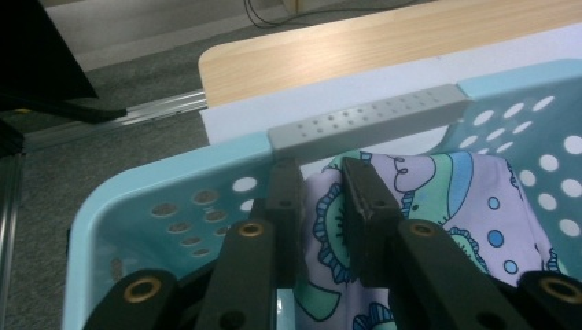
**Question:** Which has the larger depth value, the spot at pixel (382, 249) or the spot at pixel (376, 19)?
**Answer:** The spot at pixel (376, 19)

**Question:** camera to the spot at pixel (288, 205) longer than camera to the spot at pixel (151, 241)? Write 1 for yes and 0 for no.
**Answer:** 0

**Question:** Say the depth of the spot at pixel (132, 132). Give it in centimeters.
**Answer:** ~100.7 centimetres

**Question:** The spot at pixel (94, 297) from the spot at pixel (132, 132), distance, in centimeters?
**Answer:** ~105.1 centimetres

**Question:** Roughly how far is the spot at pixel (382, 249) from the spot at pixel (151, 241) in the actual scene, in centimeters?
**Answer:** ~8.8 centimetres

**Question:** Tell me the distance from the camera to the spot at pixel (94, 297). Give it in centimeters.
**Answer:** ~8.4 centimetres

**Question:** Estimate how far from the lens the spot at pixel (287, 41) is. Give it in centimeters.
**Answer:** ~29.3 centimetres

